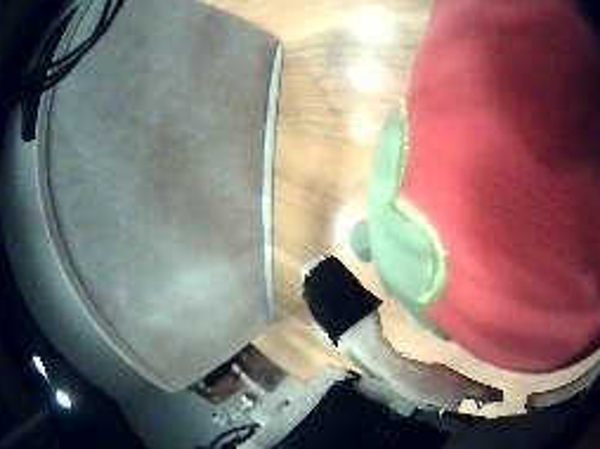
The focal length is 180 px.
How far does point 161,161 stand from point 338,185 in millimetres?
104

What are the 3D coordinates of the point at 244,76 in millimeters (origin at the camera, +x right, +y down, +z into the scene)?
(-40, -94, 91)

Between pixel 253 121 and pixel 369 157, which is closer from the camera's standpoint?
pixel 369 157

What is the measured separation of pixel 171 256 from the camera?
0.332 feet

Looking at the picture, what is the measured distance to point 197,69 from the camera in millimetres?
68

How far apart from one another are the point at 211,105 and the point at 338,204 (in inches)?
3.95

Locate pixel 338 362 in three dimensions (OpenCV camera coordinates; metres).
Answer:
(0.040, 0.165, 0.179)

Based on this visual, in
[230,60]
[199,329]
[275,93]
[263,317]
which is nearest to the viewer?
[230,60]

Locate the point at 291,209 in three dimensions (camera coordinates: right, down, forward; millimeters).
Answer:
(-7, -12, 142)

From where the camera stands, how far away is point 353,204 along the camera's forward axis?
10.6cm

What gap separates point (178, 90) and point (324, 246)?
136mm

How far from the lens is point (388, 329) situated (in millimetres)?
119

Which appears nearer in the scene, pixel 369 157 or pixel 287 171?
pixel 369 157

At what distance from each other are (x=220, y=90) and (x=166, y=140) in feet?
0.14

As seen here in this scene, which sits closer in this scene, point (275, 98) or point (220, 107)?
point (220, 107)

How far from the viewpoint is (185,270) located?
112 millimetres

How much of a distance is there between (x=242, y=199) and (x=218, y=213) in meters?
0.02

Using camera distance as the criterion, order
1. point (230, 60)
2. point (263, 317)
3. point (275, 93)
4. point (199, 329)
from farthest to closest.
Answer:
point (263, 317) → point (199, 329) → point (275, 93) → point (230, 60)

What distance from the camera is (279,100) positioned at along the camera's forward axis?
115 mm

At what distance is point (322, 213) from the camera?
0.12 metres

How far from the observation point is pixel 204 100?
81 mm

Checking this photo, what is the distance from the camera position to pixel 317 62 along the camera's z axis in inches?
3.40

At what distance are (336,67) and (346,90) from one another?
0.060 ft
